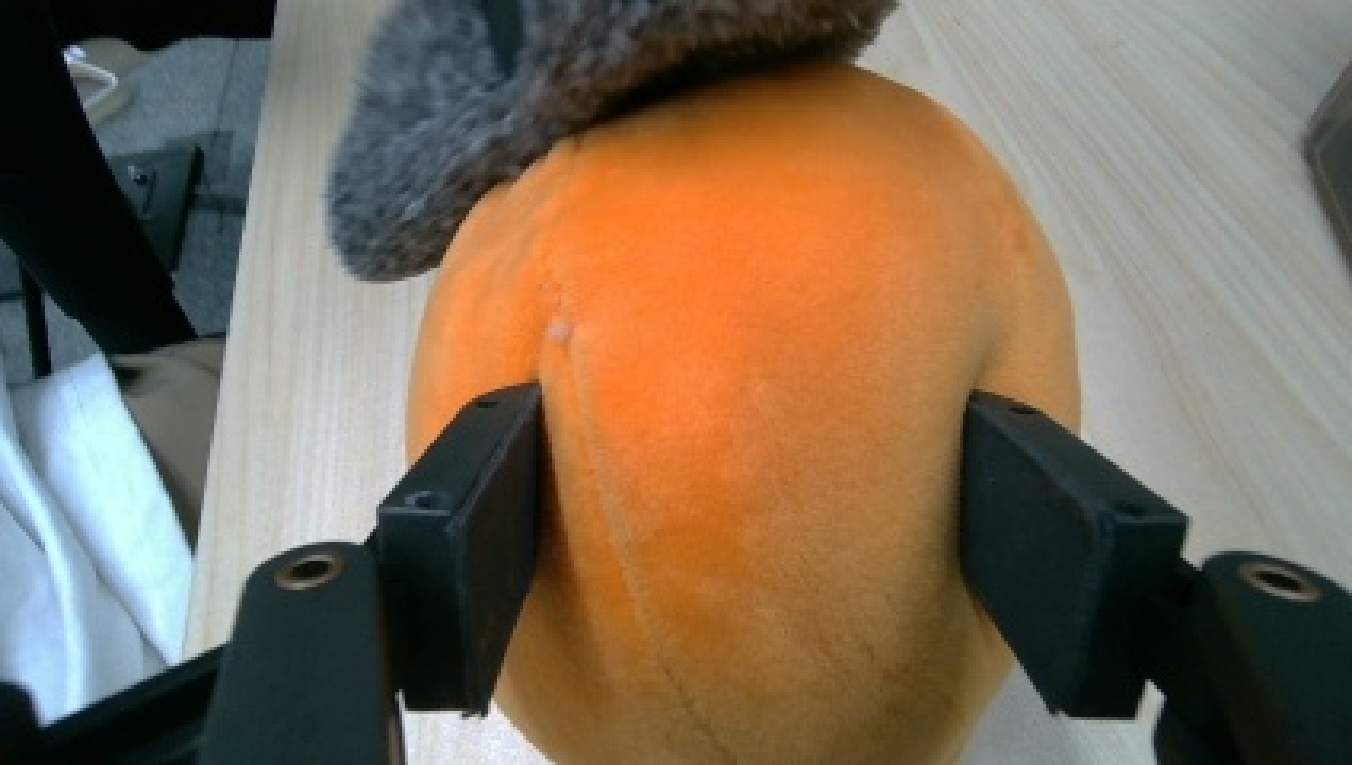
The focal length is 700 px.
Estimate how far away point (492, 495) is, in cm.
7.0
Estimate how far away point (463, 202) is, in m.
0.130
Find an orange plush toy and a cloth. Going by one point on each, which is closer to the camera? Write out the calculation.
Orange plush toy: at (754, 262), depth: about 8.2 cm
Cloth: at (97, 556), depth: about 24.5 cm
Comparison: 8.2 < 24.5
Closer to the camera: orange plush toy
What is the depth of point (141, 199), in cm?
119.5
